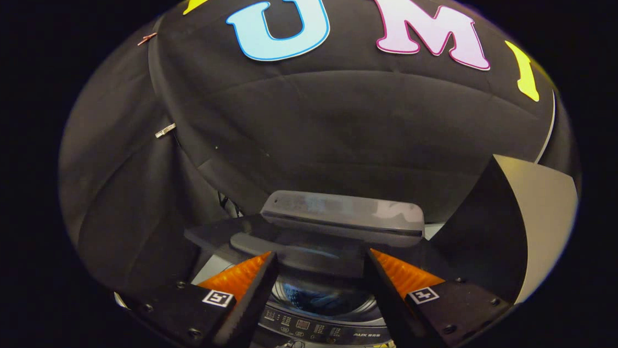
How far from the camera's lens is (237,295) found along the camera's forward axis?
75 mm

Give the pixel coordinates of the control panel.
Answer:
(316, 326)

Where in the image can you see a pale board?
(544,219)

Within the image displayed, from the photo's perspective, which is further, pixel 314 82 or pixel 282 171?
pixel 282 171

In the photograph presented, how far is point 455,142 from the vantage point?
429 millimetres

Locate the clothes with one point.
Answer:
[316,297]

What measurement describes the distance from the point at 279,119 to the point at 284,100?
0.277 feet

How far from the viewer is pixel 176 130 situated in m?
0.664

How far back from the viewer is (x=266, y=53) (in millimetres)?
406

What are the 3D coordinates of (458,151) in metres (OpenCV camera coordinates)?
(0.496, -0.095, 0.444)

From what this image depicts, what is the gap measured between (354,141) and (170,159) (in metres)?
0.841

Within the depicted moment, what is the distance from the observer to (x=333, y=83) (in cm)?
44.0

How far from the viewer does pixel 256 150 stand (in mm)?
703

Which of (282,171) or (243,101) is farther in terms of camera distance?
(282,171)

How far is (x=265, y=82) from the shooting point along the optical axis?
0.483 meters

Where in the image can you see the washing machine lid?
[344, 217]

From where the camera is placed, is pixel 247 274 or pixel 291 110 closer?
pixel 247 274

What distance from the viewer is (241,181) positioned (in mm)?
892

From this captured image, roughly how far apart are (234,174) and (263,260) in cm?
81.5

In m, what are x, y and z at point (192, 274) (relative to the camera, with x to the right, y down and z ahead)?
(-0.982, 0.908, 1.009)

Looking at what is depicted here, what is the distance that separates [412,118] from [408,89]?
0.104 m
